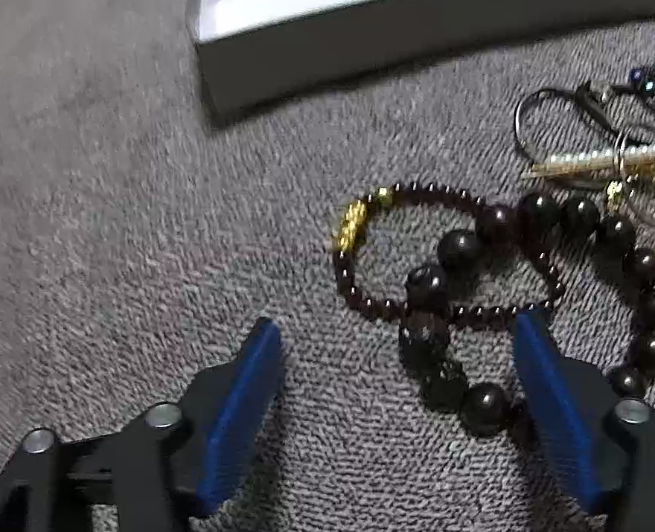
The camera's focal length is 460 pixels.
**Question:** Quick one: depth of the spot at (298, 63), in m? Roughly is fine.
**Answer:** 0.18 meters.

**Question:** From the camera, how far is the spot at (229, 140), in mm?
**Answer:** 188 millimeters.

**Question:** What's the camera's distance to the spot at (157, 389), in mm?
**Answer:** 132 millimeters.

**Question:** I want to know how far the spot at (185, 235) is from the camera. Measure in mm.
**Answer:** 158 millimeters.

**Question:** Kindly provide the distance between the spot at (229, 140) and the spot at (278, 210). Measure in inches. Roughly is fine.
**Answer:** 2 inches.

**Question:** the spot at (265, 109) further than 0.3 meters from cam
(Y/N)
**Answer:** N.

